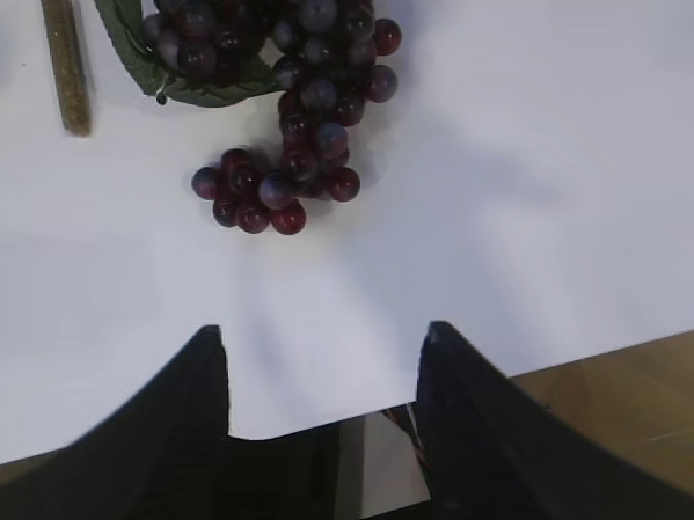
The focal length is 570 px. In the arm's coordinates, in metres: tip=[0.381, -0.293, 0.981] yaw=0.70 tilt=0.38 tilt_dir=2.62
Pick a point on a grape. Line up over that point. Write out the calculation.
Grape: at (284, 74)
Where the gripper would land: (361, 239)
Error right in the image ≈ -0.038 m
Error up in the image ≈ 0.087 m
Image right, in the arm's axes = (cos(yaw), sin(yaw)) = (cos(0.70), sin(0.70)) = (0.765, 0.644)
Image up, in the arm's axes = (-sin(yaw), cos(yaw)) = (-0.644, 0.765)
Move = error right * image right + error up * image up = -0.038 * (0.765, 0.644) + 0.087 * (-0.644, 0.765) = (-0.085, 0.042) m
Goal = tip + move = (0.381, -0.293) + (-0.085, 0.042) = (0.296, -0.251) m
Length of the move = sqrt((-0.085)^2 + 0.042^2) = 0.095 m
Already lined up (within 0.02 m)? 0.095 >= 0.02, so no
